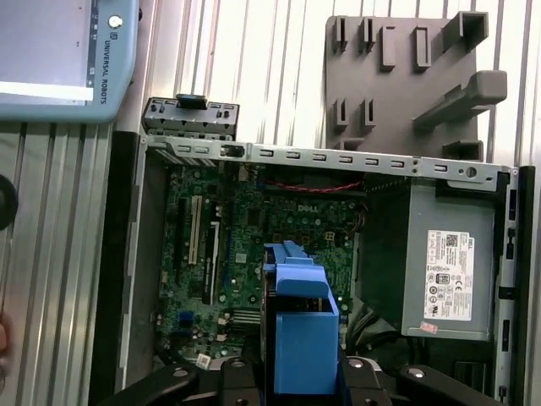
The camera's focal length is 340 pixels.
Prompt: How much further from the lens than the grey power supply at (x=448, y=263) is the point at (x=76, y=52), in centimeters? Tell me briefly.
Response: About 12.2 cm further away.

Prompt: Distance between the grey power supply at (x=448, y=263) and the point at (x=267, y=151) please
(in centimeters) Tell me briefly.
Response: It comes to 18.6 cm.

Prompt: Which one is more in the foreground, the point at (x=295, y=293) or the grey handheld screen at (x=63, y=55)? Tell me briefly.
Response: Pretty sure it's the point at (x=295, y=293).

Prompt: What is the direct line distance between the point at (x=151, y=311) and the grey handheld screen at (x=63, y=55), in centimeters? Tell me briefly.
Response: About 33.8 cm, straight-line.

